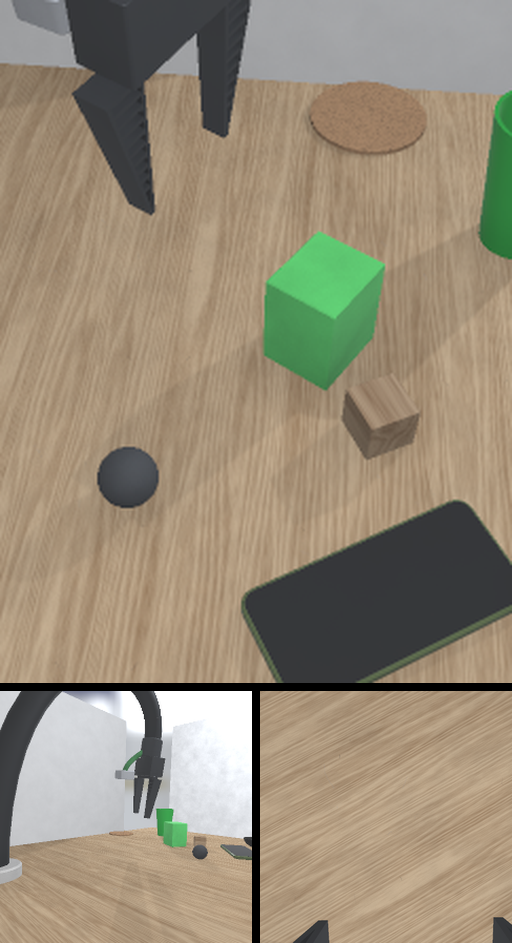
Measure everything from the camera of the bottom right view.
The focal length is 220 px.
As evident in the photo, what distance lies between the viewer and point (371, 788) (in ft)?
0.624

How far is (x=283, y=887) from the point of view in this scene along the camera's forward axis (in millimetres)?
194

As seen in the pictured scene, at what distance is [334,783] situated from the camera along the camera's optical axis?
190 mm

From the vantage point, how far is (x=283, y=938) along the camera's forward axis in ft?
0.642

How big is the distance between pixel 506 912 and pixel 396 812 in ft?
0.452

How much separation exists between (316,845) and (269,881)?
0.047 metres

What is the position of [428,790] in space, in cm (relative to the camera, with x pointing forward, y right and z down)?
(19.1, 3.7, -2.3)

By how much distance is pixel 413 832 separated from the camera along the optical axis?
0.631 feet

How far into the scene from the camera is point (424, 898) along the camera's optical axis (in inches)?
7.67

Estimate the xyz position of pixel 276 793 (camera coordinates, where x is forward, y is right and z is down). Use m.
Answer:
(0.190, -0.087, -0.019)

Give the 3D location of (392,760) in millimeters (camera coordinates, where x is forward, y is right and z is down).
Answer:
(189, 6, -48)

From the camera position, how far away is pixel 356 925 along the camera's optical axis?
19.6cm

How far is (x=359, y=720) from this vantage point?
0.188m

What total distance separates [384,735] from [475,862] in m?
0.136

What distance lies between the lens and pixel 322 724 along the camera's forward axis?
18.8 centimetres
